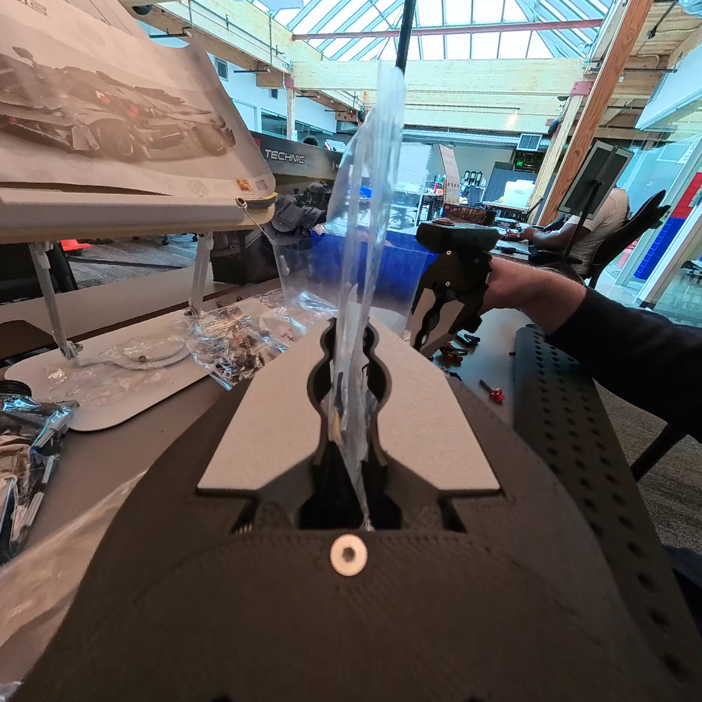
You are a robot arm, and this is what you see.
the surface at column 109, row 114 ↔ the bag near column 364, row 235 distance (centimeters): 30.8
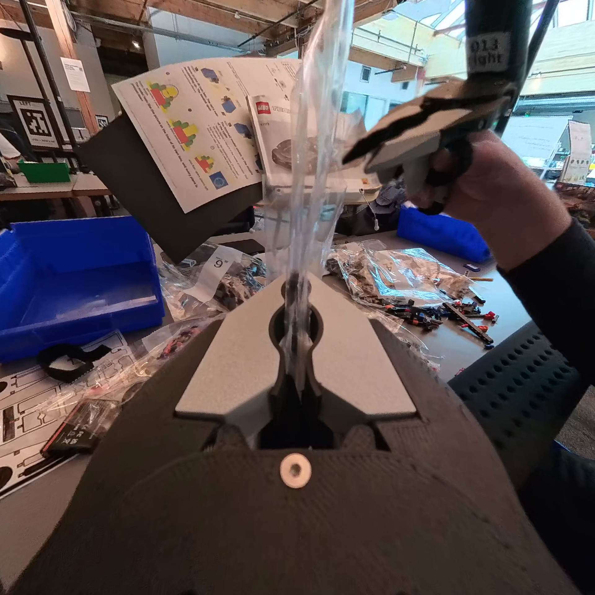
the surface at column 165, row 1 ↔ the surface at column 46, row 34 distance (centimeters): 216.9
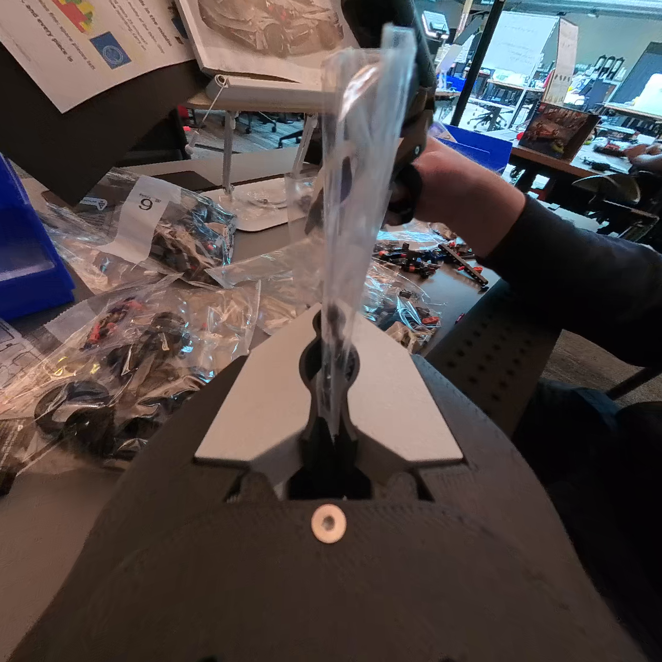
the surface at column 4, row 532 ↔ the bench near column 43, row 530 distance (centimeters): 2.0
